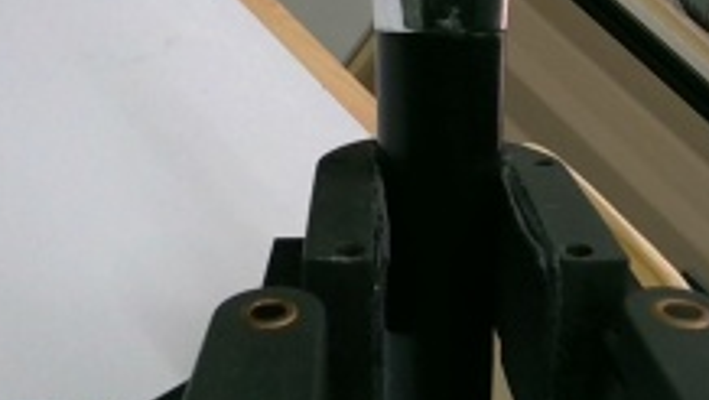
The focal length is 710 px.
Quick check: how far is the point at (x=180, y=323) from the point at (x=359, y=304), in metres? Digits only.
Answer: 0.18
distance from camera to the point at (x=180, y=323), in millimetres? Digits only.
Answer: 245
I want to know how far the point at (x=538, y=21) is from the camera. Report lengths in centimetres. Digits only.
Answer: 139
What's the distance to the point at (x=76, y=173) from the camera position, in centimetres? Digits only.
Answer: 26
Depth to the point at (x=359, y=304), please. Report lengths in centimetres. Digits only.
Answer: 8
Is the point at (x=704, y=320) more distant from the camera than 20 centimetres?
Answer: no
